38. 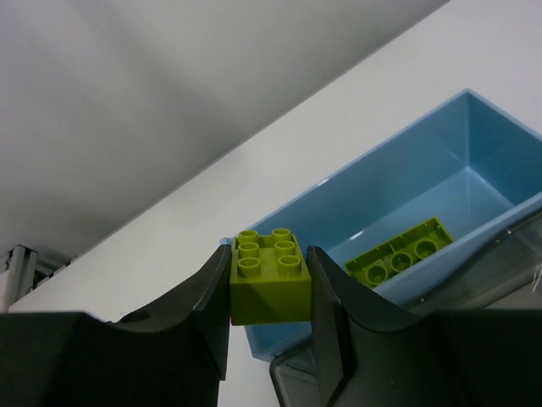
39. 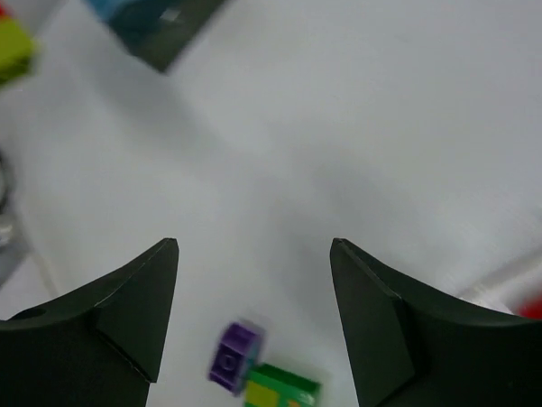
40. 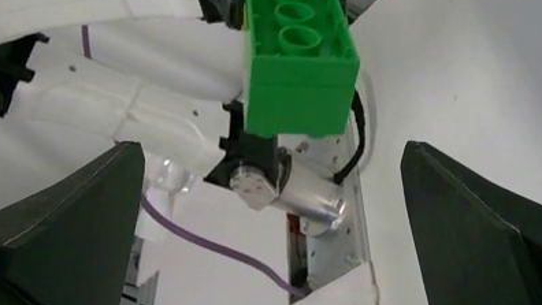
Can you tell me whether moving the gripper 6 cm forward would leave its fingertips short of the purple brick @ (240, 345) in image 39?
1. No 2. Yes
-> 1
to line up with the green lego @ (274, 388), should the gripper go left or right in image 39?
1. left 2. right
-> 2
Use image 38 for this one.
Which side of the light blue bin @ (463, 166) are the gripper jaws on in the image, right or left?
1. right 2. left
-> 2
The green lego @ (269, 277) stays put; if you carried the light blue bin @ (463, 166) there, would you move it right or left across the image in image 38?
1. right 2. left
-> 2
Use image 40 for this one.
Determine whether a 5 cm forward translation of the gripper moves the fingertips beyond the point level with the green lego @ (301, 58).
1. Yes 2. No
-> 1
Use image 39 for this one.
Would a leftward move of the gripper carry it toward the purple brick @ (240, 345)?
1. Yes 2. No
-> 1
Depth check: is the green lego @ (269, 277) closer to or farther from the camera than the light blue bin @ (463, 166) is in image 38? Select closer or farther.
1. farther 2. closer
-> 2
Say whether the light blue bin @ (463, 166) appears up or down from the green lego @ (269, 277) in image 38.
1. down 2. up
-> 2
